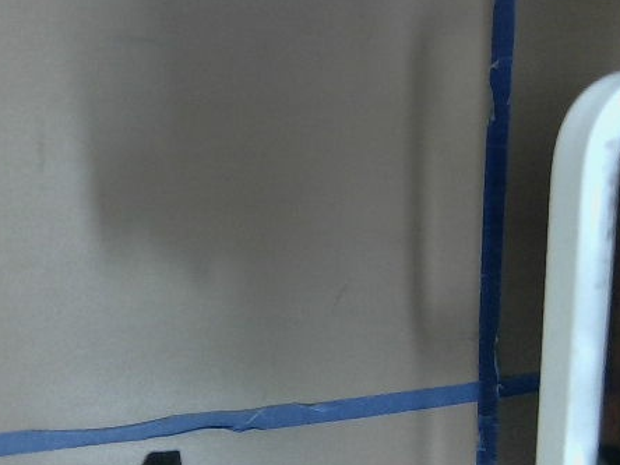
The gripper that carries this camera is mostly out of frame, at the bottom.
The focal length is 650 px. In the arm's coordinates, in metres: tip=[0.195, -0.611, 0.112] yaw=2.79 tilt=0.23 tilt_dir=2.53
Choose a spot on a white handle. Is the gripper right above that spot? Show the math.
White handle: at (581, 313)
Spot straight below the gripper: (295, 321)
Error right in the image ~ 0.054 m
Error up in the image ~ 0.034 m
Image right, in the arm's axes = (cos(yaw), sin(yaw)) = (cos(2.79), sin(2.79)) = (-0.939, 0.344)
Image up, in the arm's axes = (-sin(yaw), cos(yaw)) = (-0.344, -0.939)
Move = error right * image right + error up * image up = 0.054 * (-0.939, 0.344) + 0.034 * (-0.344, -0.939) = (-0.062, -0.013) m
Target = tip + move = (0.195, -0.611) + (-0.062, -0.013) = (0.133, -0.624) m
Distance to move = sqrt((-0.062)**2 + (-0.013)**2) = 0.063 m
Lined up (within 0.02 m)? 0.063 >= 0.02, so no
